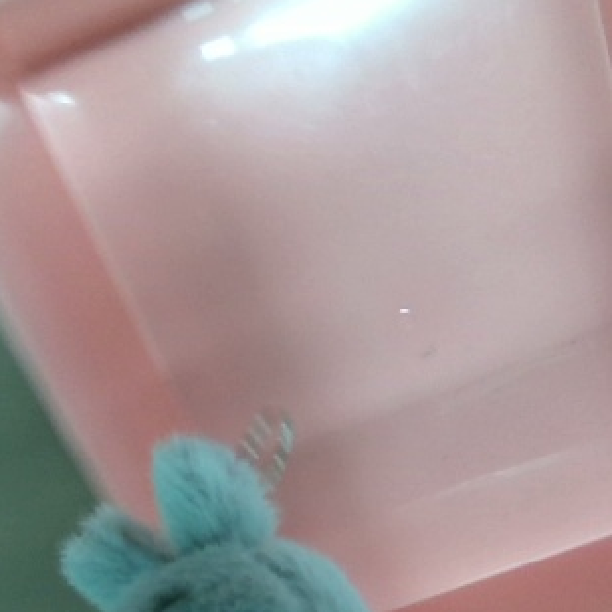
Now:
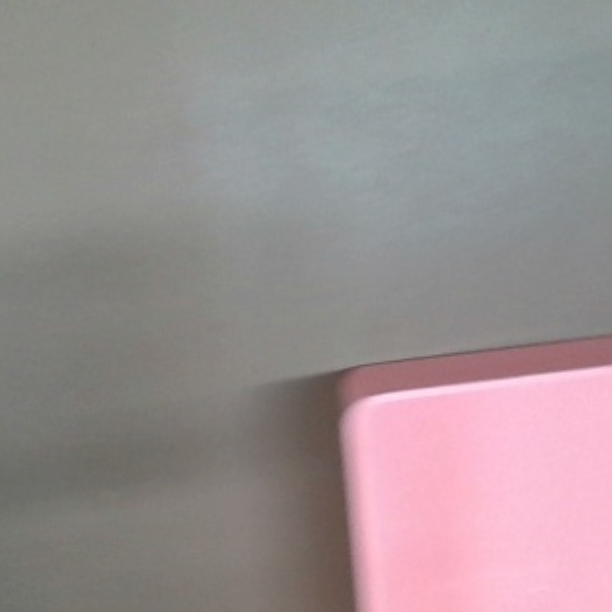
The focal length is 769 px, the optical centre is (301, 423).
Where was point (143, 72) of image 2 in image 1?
out of view
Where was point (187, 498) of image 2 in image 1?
out of view
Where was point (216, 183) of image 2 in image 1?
out of view
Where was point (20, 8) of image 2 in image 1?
out of view
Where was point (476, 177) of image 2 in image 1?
out of view
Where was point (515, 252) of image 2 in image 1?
out of view
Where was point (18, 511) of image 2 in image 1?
out of view
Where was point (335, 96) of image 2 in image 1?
out of view
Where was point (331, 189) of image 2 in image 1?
out of view
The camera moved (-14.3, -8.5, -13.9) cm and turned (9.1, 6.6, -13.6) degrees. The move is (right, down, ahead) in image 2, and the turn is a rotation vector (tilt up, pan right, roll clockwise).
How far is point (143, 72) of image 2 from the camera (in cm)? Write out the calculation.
Match in image 1: out of view, so can't triangulate
Depth ≈ 38.8 cm
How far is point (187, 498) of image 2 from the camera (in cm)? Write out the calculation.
Match in image 1: out of view, so can't triangulate
Depth ≈ 45.3 cm
